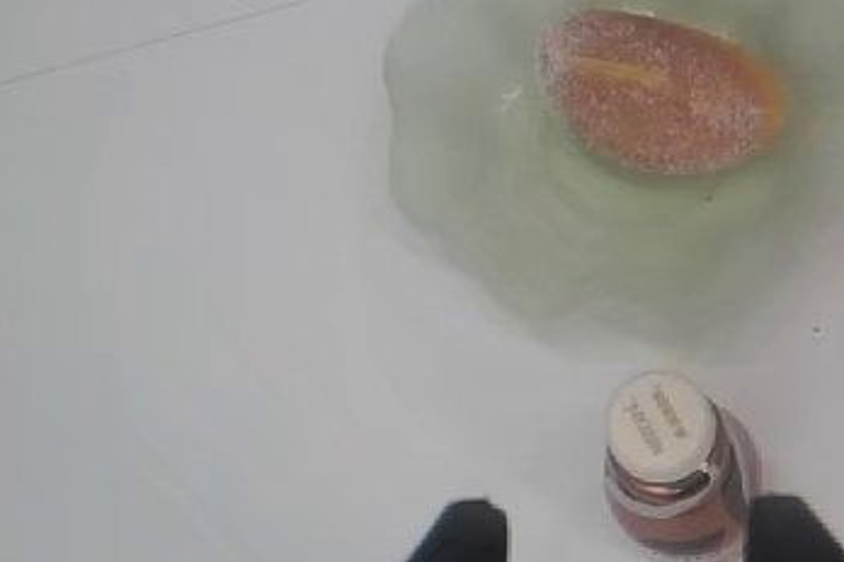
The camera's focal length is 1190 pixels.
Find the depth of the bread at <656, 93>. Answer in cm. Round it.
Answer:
About 50 cm.
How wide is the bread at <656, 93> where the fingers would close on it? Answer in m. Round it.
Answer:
0.06 m, roughly.
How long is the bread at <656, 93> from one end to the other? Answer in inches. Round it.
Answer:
I make the bread at <656, 93> about 4 in.
